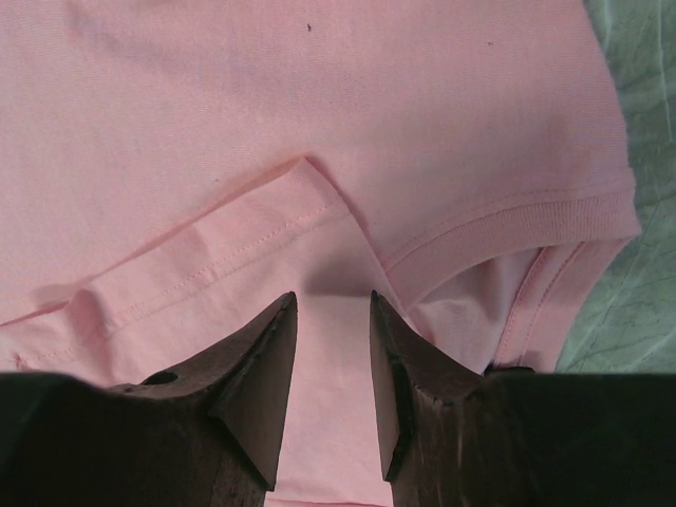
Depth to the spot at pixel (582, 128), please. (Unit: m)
0.121 m

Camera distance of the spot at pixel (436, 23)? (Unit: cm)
11.5 cm

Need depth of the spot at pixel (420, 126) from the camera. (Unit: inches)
5.0 in

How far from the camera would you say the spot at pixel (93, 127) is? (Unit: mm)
143 mm

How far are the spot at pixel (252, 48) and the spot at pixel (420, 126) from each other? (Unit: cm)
5.6 cm

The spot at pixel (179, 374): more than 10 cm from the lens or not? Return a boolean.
false

